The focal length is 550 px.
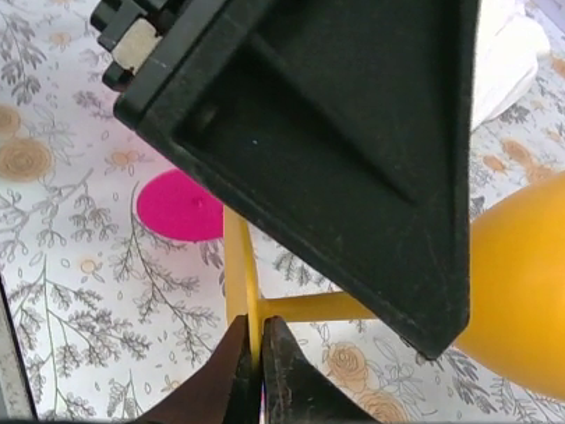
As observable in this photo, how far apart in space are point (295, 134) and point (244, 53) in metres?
0.020

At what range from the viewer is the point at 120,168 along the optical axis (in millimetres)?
386

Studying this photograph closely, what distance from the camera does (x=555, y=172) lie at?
0.532 m

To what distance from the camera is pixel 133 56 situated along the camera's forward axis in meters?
0.099

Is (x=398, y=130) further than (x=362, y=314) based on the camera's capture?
No

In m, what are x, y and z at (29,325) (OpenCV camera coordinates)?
(-0.142, 0.064, 0.297)

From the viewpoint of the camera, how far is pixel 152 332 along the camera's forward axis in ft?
1.034

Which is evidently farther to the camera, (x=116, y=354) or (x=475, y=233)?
(x=116, y=354)

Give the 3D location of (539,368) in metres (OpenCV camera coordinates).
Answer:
(0.071, 0.044, 0.151)

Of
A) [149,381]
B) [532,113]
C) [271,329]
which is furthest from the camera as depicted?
[532,113]

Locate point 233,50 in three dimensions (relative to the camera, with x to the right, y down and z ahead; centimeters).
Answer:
(-0.8, -2.5, 8.7)

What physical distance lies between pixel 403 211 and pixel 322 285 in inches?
10.46

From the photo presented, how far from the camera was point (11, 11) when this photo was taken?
17.97 inches

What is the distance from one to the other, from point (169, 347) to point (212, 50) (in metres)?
0.255

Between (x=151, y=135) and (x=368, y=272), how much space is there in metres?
0.051

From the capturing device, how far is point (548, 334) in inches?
5.68

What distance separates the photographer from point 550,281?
14.3 cm

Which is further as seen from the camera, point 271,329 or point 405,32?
point 271,329

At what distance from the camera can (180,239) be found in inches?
14.16

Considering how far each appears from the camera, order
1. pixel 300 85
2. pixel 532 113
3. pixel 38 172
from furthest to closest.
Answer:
pixel 532 113 → pixel 38 172 → pixel 300 85

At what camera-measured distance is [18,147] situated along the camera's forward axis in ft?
1.221

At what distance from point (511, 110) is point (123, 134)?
0.395 meters
